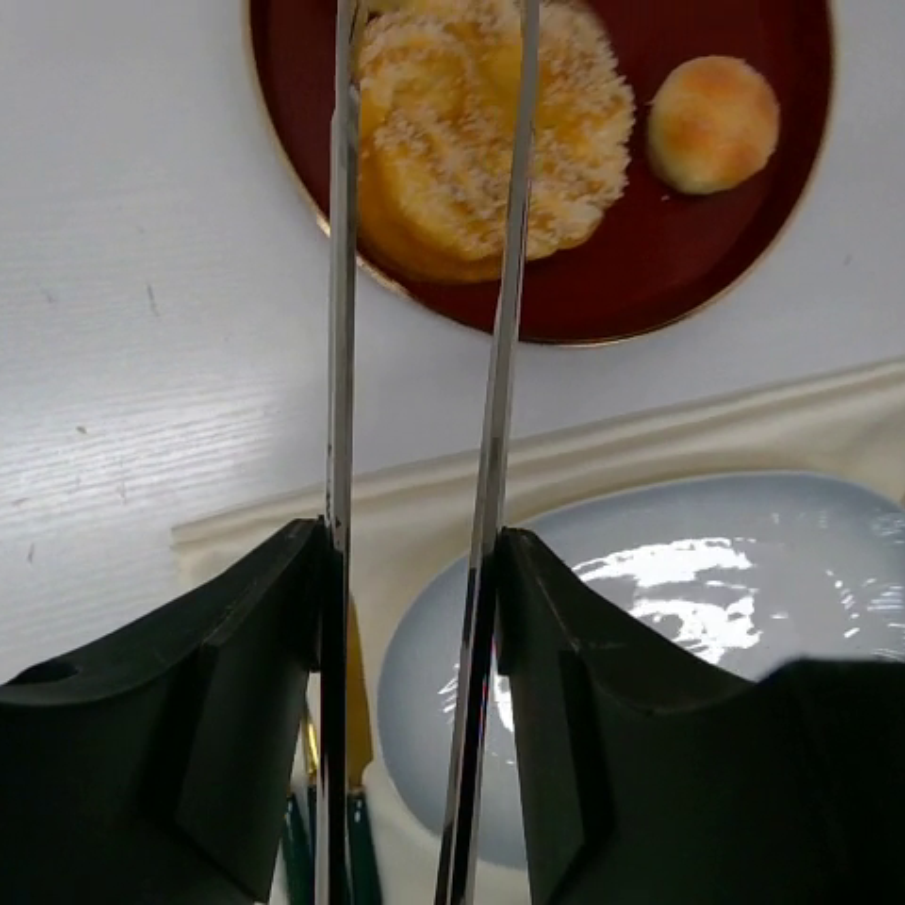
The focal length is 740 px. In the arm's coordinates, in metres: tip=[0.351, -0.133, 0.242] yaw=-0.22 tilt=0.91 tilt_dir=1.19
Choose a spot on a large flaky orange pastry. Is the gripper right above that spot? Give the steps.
Large flaky orange pastry: at (476, 123)
Where the gripper would land: (338, 499)
Offset right in the picture ≈ 0.055 m
Offset up in the picture ≈ 0.167 m
Picture right, in the arm's axes = (cos(yaw), sin(yaw)) = (cos(-0.22), sin(-0.22)) = (0.976, -0.218)
Picture up, in the arm's axes = (-sin(yaw), cos(yaw)) = (0.218, 0.976)
Move = offset right × picture right + offset up × picture up = 0.055 × (0.976, -0.218) + 0.167 × (0.218, 0.976) = (0.090, 0.151) m
Goal = tip + move = (0.351, -0.133) + (0.090, 0.151) = (0.441, 0.018) m
Length of the move = √(0.090² + 0.151²) = 0.176 m
Lined up (within 0.02 m)? 0.176 ≥ 0.02, so no
